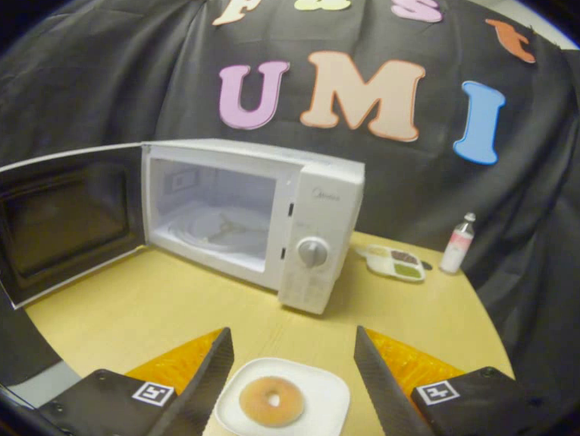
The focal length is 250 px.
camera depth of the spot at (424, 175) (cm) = 66.0
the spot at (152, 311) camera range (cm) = 32.3
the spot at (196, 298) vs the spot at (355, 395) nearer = spot at (355, 395)
